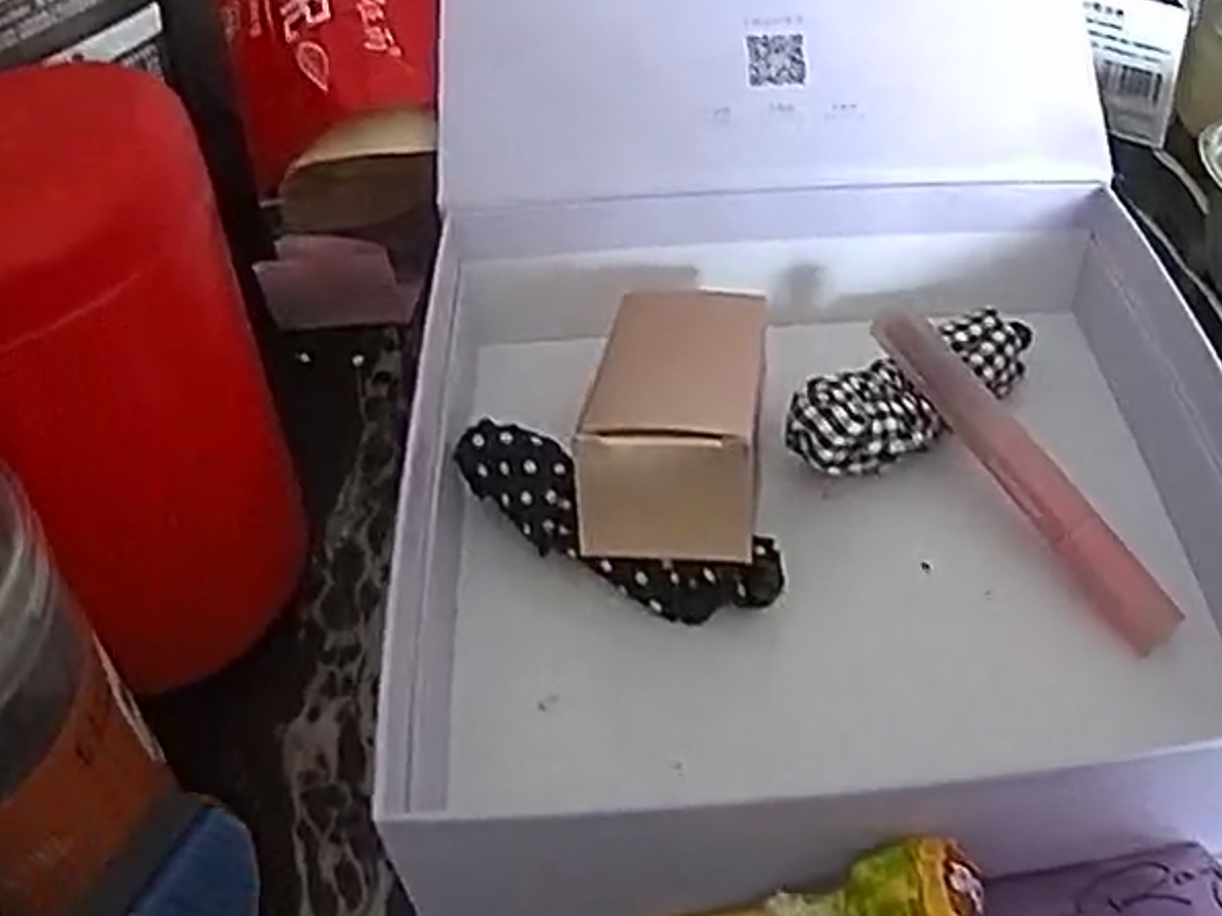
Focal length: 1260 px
**Question:** Would the lollipop mostly fit inside a crop of the image's right half?
**Answer:** yes

**Question:** Which of the lollipop or the red canister would a right-to-left scan of the image pass over second?
**Answer:** the red canister

**Question:** If the robot was trying to centre the red canister, did its aim overshoot to the right?
**Answer:** yes

